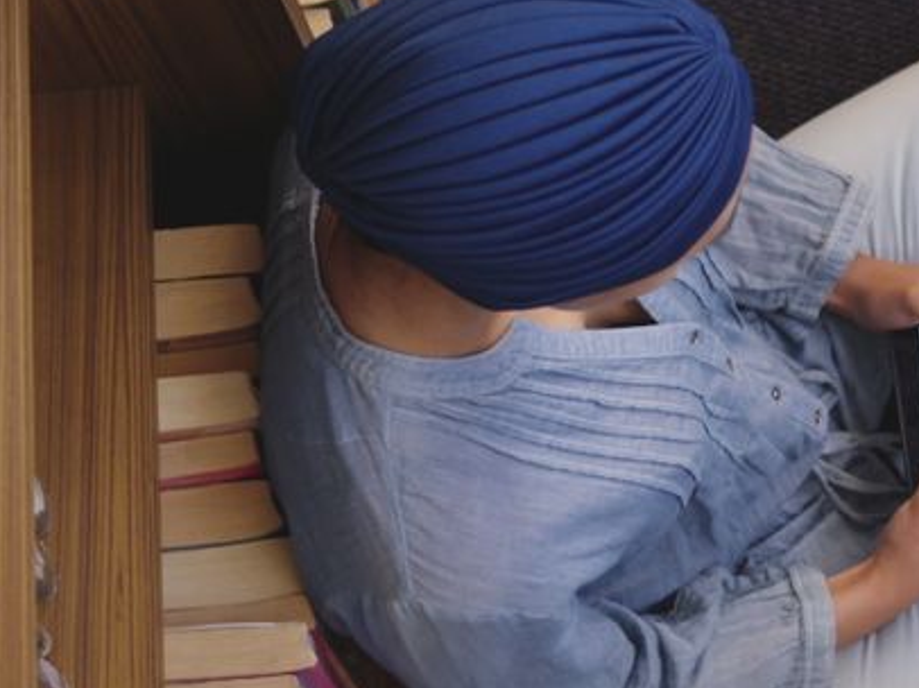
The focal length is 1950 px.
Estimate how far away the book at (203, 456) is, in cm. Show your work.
Edges: (158, 466), (259, 453)
Actual span ≈ 6.9 cm
Apparent span = √((259 - 158)² + (466 - 453)²) = 102 px
Depth = focal length · actual span / apparent span = 1950 · 6.9 / 102 = 131.9 cm
